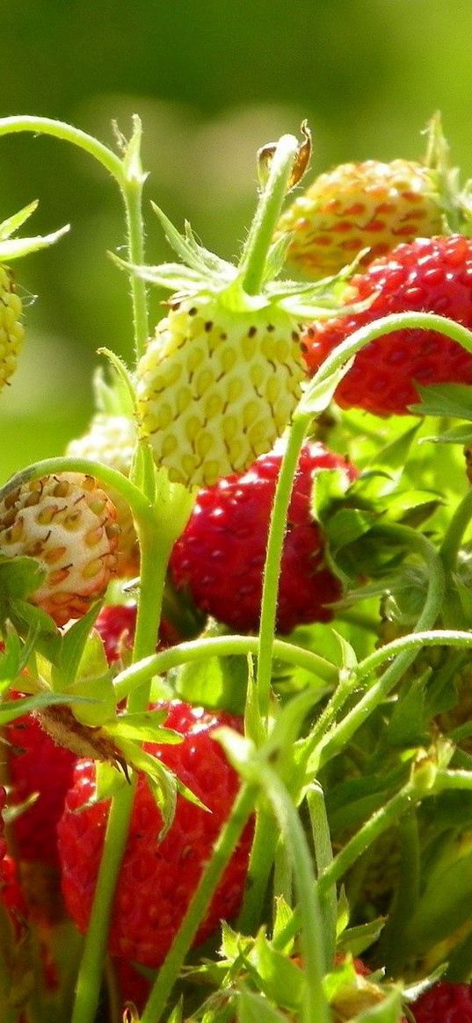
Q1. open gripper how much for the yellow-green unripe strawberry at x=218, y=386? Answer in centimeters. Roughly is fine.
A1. 1 cm

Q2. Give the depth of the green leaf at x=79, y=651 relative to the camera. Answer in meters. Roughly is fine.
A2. 0.19 m

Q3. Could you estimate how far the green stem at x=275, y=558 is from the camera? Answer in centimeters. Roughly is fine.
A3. 18 cm

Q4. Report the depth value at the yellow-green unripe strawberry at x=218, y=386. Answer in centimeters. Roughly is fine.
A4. 18 cm

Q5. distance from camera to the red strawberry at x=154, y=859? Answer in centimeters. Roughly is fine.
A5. 19 cm

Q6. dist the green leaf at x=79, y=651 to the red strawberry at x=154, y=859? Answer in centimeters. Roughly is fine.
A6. 2 cm

